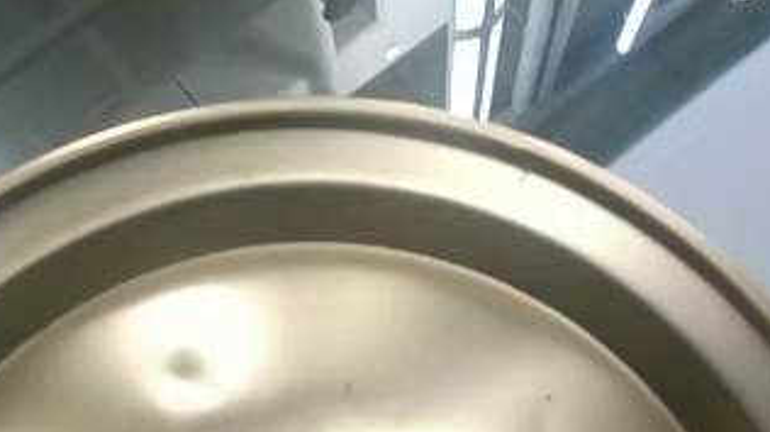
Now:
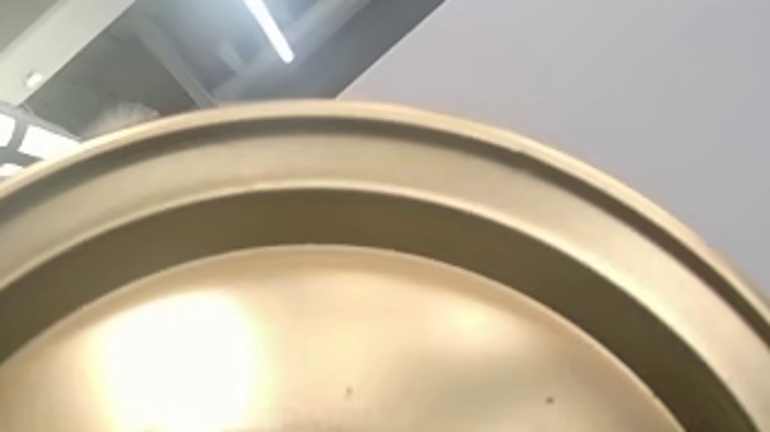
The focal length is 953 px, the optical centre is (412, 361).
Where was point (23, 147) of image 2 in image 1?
hidden
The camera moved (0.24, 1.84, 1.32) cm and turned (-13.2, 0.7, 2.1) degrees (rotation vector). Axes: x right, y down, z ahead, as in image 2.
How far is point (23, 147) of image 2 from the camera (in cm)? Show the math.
In image 1: hidden, so can't triangulate
Depth ≈ 318.7 cm
